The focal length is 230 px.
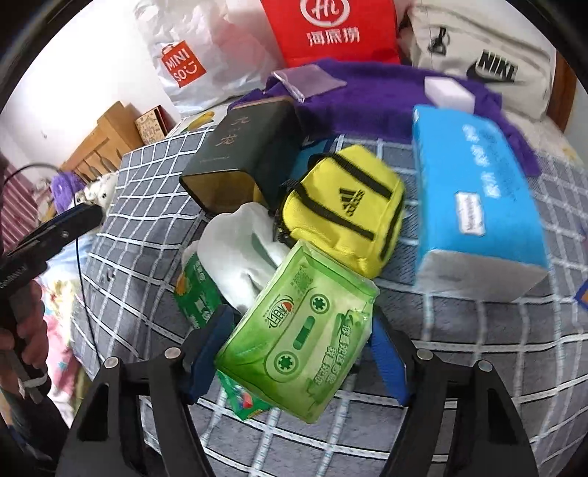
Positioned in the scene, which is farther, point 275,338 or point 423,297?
point 423,297

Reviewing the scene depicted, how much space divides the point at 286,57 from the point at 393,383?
51.3cm

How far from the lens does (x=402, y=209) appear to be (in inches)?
6.32

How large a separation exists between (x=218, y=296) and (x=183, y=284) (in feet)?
0.152

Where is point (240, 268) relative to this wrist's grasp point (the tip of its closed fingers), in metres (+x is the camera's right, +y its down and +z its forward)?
(-0.036, -0.025, 0.004)

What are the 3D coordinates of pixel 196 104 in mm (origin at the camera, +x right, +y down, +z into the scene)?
(-225, -321, 384)

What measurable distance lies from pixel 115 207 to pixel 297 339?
40.3 centimetres

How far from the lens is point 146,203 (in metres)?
0.276

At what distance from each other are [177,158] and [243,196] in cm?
21.6

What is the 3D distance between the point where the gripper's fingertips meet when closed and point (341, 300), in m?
0.034

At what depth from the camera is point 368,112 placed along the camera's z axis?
194mm

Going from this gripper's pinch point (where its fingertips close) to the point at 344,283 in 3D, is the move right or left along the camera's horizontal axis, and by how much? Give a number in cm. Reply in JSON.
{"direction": "right", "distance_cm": 2.1}

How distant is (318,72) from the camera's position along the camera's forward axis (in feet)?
1.019

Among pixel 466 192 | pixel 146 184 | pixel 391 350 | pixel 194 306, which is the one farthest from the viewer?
pixel 146 184

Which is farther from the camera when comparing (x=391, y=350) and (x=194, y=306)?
(x=194, y=306)

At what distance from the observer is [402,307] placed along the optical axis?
5.17 inches

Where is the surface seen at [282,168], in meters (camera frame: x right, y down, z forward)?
(-0.015, -0.074, 0.197)

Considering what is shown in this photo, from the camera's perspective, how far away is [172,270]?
19.3 centimetres

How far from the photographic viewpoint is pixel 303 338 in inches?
3.65

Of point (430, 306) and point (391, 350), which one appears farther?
point (430, 306)

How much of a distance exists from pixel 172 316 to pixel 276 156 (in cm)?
16.7

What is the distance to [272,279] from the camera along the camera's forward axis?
100 millimetres

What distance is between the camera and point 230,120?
195 millimetres

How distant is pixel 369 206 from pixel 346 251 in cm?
5.5

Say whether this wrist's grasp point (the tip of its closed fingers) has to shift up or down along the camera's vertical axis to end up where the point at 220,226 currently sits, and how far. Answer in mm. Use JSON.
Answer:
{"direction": "up", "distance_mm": 52}

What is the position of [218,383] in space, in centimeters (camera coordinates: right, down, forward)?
(-5.8, 9.7, 13.7)

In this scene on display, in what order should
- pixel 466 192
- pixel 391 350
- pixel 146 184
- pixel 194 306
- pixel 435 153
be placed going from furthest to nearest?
pixel 146 184 > pixel 194 306 > pixel 435 153 > pixel 466 192 > pixel 391 350
